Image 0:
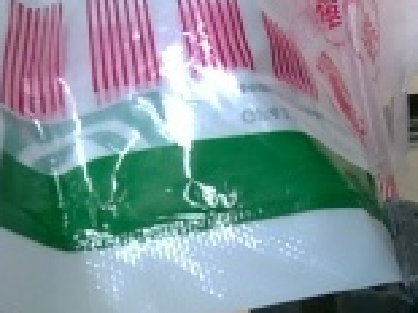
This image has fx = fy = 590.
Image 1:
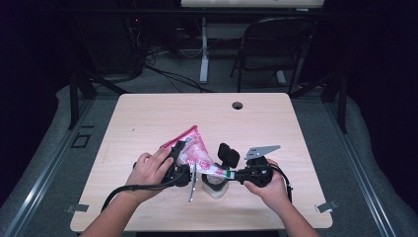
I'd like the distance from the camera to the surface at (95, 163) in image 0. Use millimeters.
about 95 mm
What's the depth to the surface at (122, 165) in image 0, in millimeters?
about 94 mm
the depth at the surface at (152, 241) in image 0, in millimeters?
about 88 mm
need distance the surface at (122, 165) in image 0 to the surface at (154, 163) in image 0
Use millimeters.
about 12 mm
